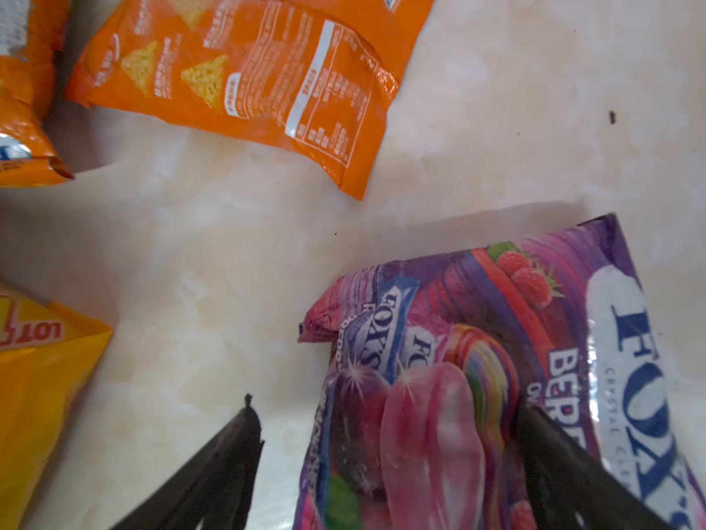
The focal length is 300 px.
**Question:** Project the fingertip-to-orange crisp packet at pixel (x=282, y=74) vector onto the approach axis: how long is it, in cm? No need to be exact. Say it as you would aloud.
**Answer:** Seven centimetres

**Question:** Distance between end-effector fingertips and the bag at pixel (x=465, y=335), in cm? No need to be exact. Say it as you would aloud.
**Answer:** Four centimetres

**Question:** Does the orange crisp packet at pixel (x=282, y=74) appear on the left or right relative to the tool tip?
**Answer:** Left

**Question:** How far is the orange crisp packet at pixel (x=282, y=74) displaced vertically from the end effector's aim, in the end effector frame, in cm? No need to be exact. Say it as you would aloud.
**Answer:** Nine centimetres up

